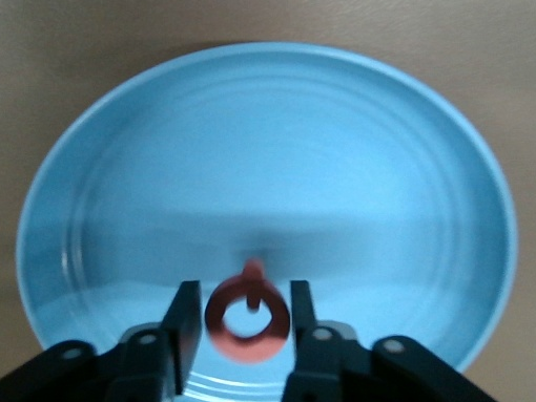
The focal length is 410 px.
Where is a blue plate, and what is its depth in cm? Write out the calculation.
Position in the image: (309, 159)
Edge pixels: (30, 188), (513, 213)
Size in pixels = √((513 − 30)² + (213 − 188)²) = 484 px
Actual size ≈ 17.7 cm
Distance from the camera = focal length × actual size / size in pixels = 410 × 17.7 / 484 = 15.0 cm
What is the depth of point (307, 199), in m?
0.17
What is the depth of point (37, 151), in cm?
16.2
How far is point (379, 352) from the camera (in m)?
0.11
